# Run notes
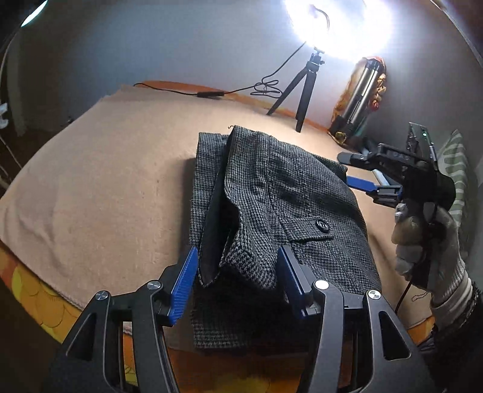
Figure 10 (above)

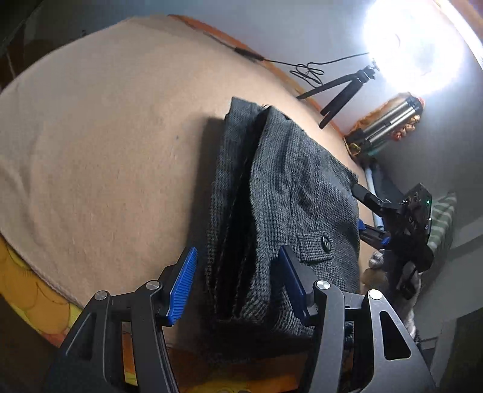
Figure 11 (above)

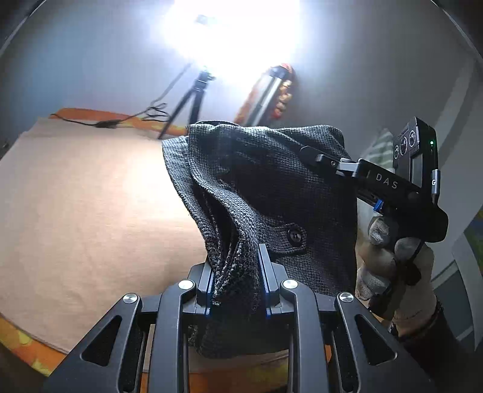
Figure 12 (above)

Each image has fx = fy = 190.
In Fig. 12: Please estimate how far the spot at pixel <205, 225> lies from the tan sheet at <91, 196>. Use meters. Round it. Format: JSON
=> {"value_m": 0.25}
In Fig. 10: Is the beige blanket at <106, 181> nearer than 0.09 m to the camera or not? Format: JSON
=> {"value": false}
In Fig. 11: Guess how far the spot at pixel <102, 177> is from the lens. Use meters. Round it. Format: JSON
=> {"value_m": 0.11}
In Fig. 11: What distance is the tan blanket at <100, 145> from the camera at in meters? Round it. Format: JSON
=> {"value_m": 0.11}
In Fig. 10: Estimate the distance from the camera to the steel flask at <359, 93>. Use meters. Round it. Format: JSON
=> {"value_m": 0.38}
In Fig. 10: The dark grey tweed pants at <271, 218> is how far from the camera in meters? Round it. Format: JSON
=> {"value_m": 0.13}
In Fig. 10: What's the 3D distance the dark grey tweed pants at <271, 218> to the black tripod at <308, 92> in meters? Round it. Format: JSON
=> {"value_m": 0.38}
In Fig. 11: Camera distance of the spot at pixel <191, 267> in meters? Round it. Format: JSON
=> {"value_m": 0.10}
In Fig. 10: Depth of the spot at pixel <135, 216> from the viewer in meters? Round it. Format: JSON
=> {"value_m": 0.17}
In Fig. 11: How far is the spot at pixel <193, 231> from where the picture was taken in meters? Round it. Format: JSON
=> {"value_m": 0.14}
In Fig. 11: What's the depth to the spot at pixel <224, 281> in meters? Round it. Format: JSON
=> {"value_m": 0.11}
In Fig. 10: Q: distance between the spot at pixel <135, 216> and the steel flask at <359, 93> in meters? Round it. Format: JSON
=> {"value_m": 0.59}
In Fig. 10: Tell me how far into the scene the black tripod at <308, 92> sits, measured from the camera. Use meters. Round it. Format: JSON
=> {"value_m": 0.36}
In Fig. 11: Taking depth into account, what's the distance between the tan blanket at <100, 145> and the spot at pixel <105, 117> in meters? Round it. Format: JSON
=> {"value_m": 0.03}
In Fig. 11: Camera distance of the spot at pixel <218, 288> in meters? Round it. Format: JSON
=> {"value_m": 0.11}
